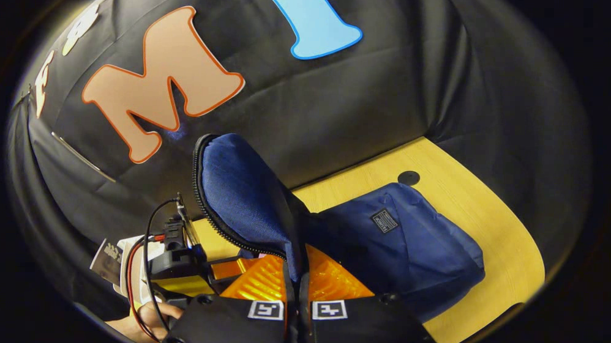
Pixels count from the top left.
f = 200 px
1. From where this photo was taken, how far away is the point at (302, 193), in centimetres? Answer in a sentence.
Looking through the camera, the point at (302, 193) is about 51.4 centimetres away.
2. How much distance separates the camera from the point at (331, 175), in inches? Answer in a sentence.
The point at (331, 175) is at a depth of 20.6 inches.
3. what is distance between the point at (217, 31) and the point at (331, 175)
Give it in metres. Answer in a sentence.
Going straight from the point at (217, 31) to the point at (331, 175) covers 0.475 metres.
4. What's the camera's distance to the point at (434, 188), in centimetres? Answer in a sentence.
The camera is separated from the point at (434, 188) by 32.1 centimetres.
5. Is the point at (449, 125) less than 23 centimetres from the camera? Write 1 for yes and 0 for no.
0
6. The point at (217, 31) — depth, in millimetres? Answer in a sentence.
Seen from the camera, the point at (217, 31) lies at a depth of 241 millimetres.
